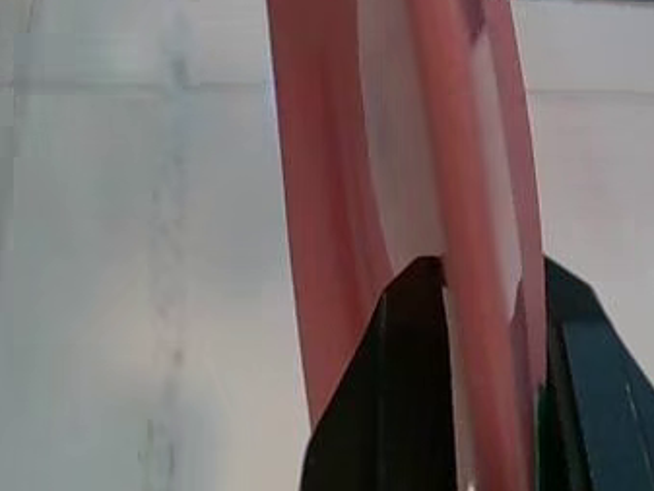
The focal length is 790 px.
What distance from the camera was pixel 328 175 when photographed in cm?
16.9

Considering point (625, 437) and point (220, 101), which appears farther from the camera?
point (220, 101)

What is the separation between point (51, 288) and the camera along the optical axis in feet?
2.703

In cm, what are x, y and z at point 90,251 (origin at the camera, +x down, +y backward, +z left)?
(0.4, -84.6, 24.4)

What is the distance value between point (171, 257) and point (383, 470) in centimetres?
80.0

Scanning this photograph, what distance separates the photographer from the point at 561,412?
71mm

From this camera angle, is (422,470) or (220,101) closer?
(422,470)

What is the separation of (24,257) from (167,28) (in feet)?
1.153

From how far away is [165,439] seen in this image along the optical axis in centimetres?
75.5

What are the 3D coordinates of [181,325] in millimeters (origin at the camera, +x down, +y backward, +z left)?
(78, -816, 144)

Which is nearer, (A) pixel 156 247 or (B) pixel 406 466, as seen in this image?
(B) pixel 406 466

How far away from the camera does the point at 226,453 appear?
755mm

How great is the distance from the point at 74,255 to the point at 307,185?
0.714 metres

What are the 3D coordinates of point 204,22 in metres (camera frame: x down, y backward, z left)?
(-0.291, -1.020, 0.158)

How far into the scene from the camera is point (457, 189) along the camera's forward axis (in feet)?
0.214

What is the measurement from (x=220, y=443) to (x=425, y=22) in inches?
28.81

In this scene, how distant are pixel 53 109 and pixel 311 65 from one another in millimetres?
828

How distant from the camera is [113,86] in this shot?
94.8 centimetres

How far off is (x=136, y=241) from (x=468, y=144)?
0.820 m

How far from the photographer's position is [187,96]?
95.5 centimetres

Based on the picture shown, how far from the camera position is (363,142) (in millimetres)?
149
